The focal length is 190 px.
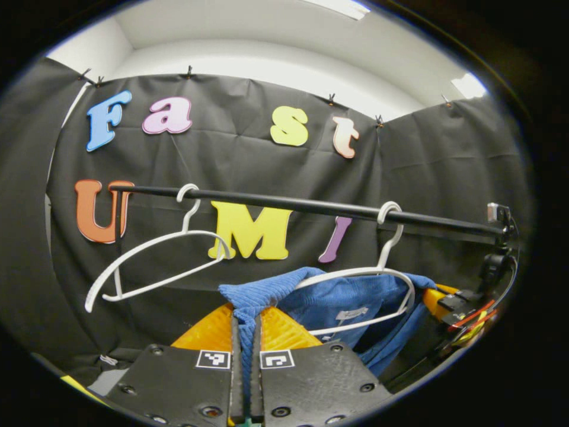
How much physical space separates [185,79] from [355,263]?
123.6 cm

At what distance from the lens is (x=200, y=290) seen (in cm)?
59.3

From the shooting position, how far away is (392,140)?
83.7 cm

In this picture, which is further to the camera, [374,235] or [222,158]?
[374,235]

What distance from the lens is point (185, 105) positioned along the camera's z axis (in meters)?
0.551

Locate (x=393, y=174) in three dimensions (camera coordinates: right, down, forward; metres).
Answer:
(0.580, -0.224, 0.849)

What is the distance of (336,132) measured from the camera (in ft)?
2.720

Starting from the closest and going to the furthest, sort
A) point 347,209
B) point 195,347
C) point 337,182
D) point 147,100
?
point 195,347 → point 347,209 → point 147,100 → point 337,182

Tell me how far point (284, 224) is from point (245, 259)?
0.216 metres

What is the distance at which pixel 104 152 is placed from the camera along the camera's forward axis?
16.83 inches

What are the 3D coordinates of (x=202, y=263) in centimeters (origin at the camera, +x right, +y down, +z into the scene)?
(-29.5, 20.9, 61.9)

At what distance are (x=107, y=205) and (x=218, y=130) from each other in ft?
1.791

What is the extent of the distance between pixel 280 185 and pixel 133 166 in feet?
1.905

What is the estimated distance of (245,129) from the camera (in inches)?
26.33

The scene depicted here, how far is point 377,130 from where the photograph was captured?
3.090ft

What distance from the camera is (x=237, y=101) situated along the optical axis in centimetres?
64.3

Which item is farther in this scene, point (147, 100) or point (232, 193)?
point (147, 100)

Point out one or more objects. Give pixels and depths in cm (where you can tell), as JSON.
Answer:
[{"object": "blue garment", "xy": [343, 300]}, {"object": "white hanger", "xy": [378, 269]}, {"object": "rail", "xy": [307, 207], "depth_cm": 23.8}]
